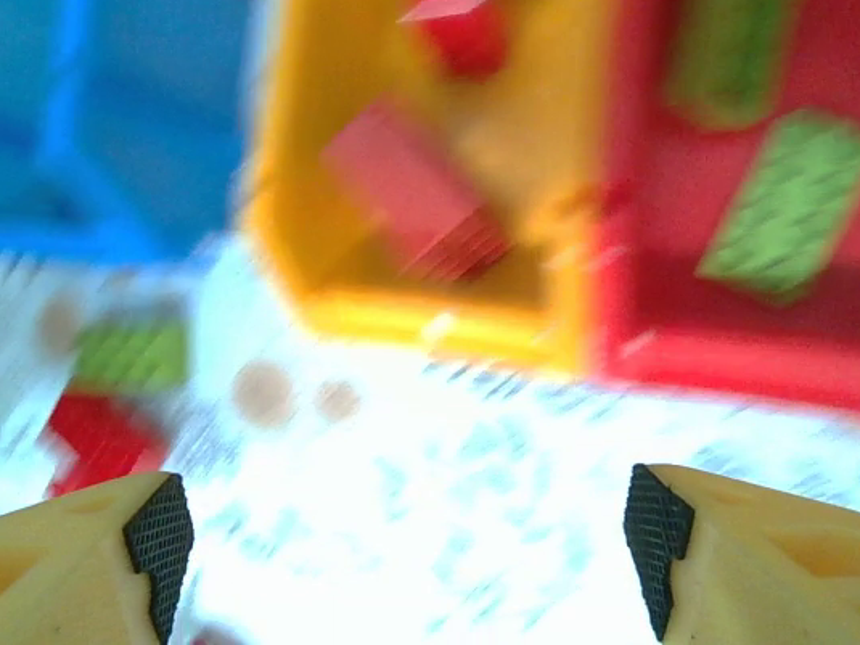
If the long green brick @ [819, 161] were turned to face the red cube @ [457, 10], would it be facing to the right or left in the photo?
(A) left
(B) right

(A)

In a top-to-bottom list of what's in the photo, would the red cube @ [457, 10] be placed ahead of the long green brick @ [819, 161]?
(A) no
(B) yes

(B)

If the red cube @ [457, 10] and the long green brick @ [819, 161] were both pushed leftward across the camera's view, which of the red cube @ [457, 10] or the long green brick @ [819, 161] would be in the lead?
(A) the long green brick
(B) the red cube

(B)

